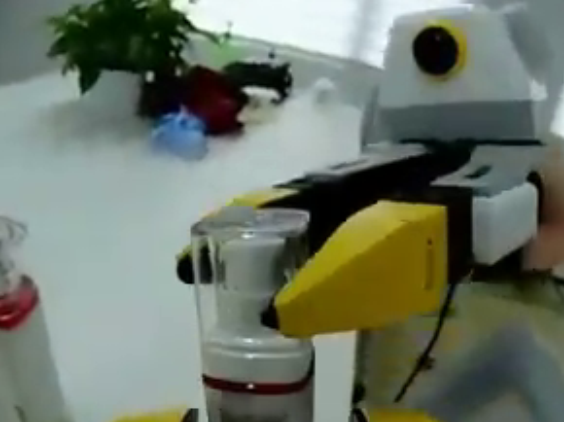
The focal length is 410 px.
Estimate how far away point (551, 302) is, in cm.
208.8
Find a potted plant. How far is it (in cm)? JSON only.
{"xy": [133, 32], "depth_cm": 81.6}
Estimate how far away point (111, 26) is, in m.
0.81
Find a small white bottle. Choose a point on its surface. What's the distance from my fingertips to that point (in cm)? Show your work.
Where the fingertips would meet: pixel (253, 393), depth ≈ 12.4 cm
Small white bottle: pixel (246, 249), depth ≈ 9.5 cm
Ahead = object depth - fingertip depth = 9.5 - 12.4 = -2.9 cm
Right of the fingertips ≈ -0.1 cm
Down from the fingertips ≈ -4.7 cm
Straight-line distance = √(ahead² + right² + down²) = √((-2.9)² + (-0.1)² + (-4.7)²) = 5.5 cm
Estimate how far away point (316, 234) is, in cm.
14.0
